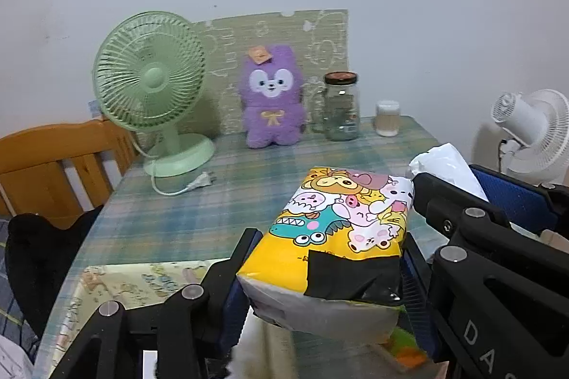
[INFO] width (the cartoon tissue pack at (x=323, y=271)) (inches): 1.9
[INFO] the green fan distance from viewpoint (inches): 16.2
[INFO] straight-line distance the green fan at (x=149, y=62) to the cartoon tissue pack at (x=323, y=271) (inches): 18.8
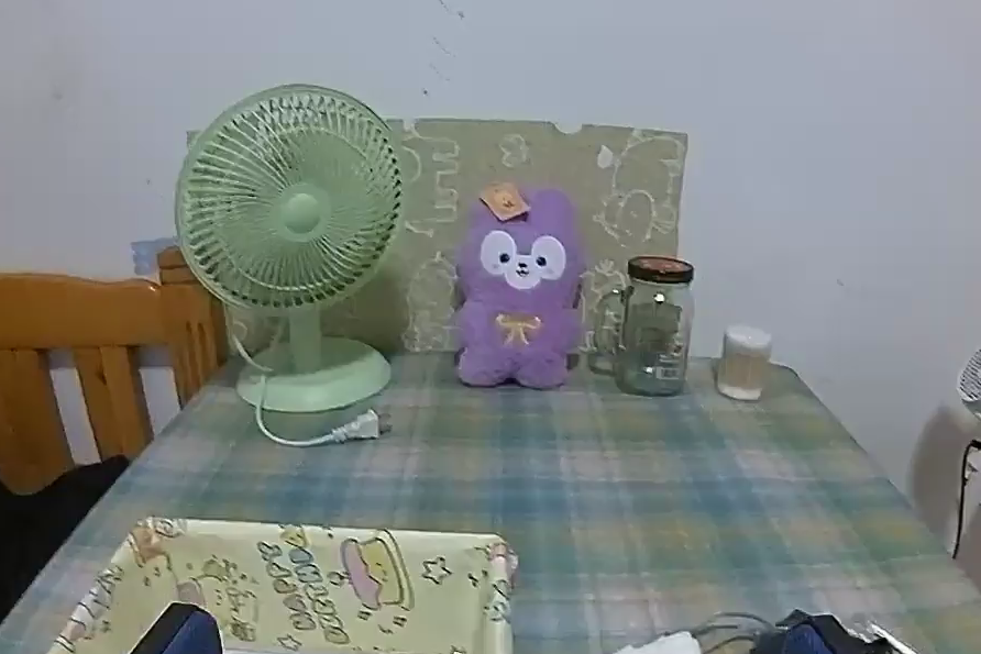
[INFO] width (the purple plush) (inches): 4.9
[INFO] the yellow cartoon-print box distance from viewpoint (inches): 13.2
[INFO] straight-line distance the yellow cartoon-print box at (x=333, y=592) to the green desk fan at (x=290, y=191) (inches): 14.4
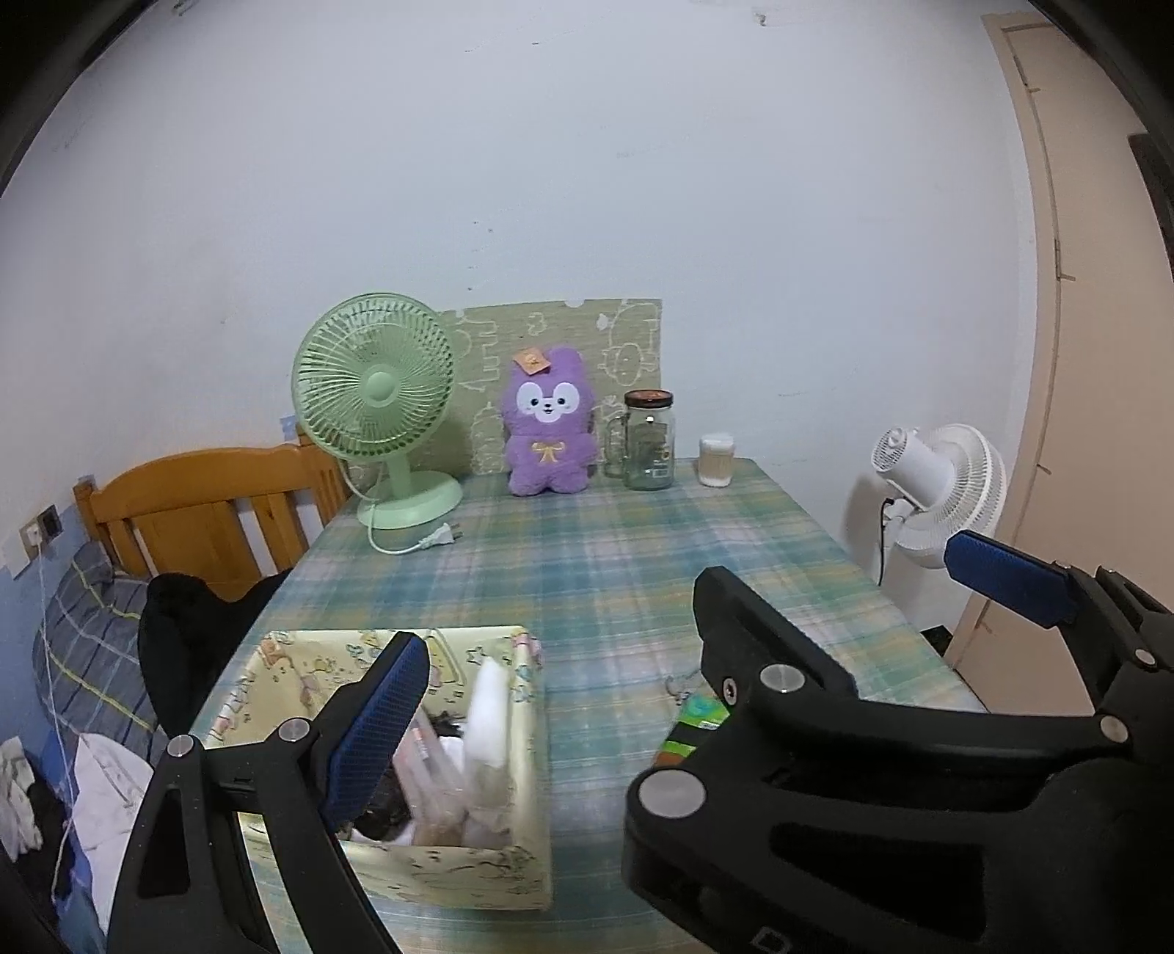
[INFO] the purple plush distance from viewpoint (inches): 25.5
